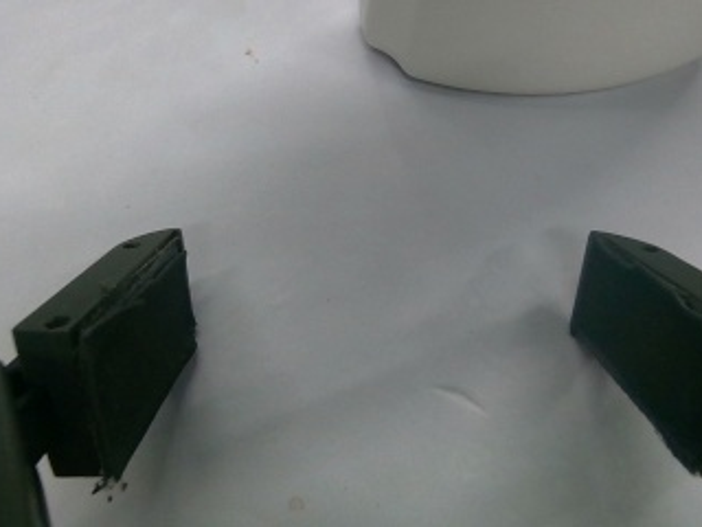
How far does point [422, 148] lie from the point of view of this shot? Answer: Around 122 mm.
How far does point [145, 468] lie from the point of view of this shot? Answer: Around 91 mm.
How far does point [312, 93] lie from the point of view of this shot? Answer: Around 129 mm.
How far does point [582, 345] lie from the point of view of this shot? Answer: Around 102 mm.
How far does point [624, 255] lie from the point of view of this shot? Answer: Around 76 mm.
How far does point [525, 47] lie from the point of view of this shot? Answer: Around 117 mm.
